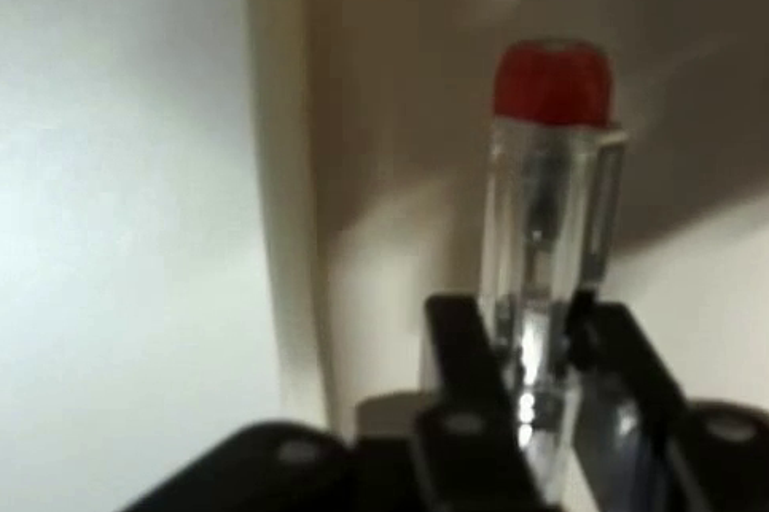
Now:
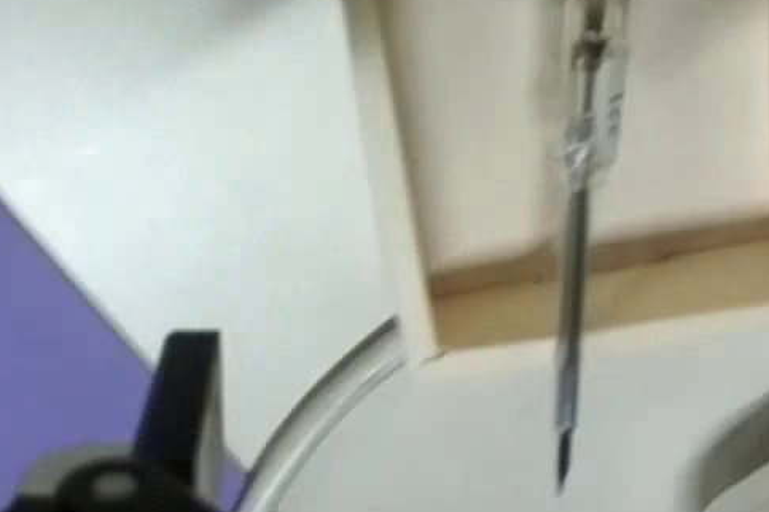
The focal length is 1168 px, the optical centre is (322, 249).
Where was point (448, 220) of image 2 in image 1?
out of view
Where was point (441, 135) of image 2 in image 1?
hidden
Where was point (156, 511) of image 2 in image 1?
on the gripper
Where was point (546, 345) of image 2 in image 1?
out of view
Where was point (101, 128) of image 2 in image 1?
out of view
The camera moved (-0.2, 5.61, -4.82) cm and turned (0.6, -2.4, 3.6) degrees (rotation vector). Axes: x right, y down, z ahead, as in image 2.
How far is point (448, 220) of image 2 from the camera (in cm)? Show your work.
Same point in image 1: out of view, so can't triangulate
Depth: about 25.4 cm
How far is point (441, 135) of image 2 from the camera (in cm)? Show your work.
Same point in image 1: hidden, so can't triangulate
Depth: about 24.6 cm
